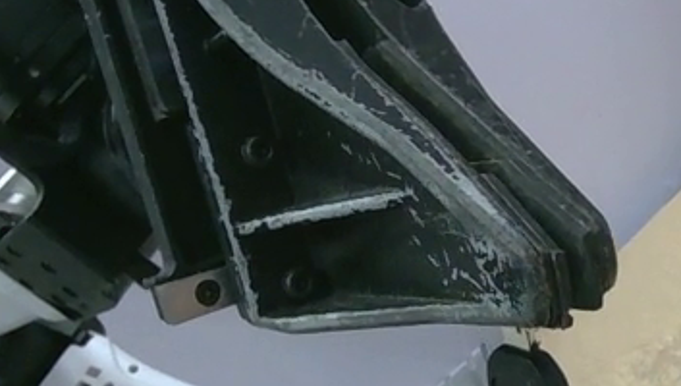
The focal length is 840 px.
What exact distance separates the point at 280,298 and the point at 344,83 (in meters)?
0.053

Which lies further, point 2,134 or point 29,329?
point 29,329

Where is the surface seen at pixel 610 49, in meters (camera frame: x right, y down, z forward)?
(0.231, -0.123, 0.705)

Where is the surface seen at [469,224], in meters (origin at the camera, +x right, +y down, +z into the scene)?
(0.022, 0.005, 0.138)

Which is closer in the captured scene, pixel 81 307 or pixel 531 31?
pixel 81 307

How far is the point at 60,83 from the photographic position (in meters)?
0.264

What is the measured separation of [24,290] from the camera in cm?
38.3

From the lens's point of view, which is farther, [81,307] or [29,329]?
[29,329]

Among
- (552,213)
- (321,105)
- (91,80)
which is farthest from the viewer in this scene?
(91,80)

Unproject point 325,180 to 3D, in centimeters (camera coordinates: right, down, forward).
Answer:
(-0.3, -0.2, 17.6)

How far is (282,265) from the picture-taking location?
185 mm

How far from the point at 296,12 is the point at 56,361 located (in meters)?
0.404

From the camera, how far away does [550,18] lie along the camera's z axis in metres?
0.697

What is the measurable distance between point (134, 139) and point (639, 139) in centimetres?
61.7

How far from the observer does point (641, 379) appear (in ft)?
1.878

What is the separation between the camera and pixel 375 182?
0.529 feet

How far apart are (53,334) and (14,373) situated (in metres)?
0.029

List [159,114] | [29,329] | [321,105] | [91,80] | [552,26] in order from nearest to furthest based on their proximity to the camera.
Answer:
[321,105], [159,114], [91,80], [29,329], [552,26]

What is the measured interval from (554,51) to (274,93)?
56.4cm

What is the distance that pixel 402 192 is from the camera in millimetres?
154

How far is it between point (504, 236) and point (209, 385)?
0.700 metres

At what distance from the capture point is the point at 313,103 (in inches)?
6.85

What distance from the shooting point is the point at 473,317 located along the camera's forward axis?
142mm
